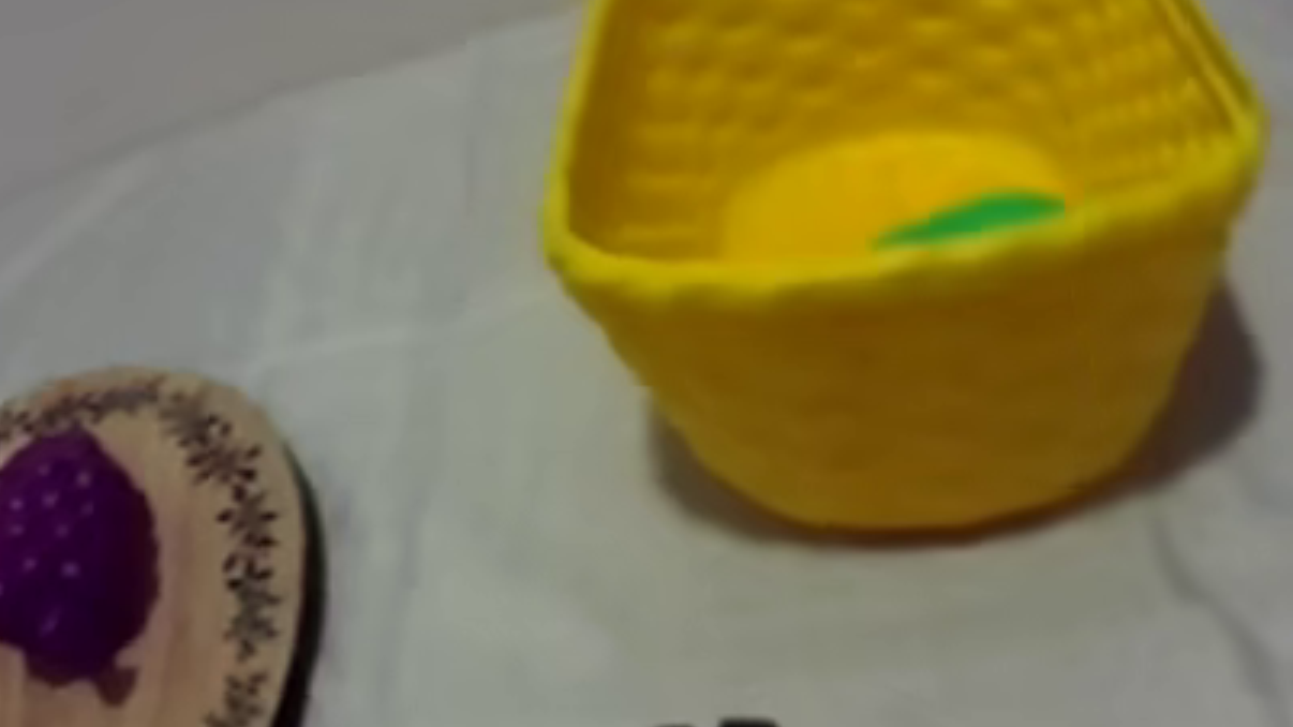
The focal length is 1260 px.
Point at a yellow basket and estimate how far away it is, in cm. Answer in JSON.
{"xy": [886, 49], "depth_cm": 44.6}
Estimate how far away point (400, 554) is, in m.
0.38
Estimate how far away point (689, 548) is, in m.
0.36
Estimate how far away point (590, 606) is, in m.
0.35
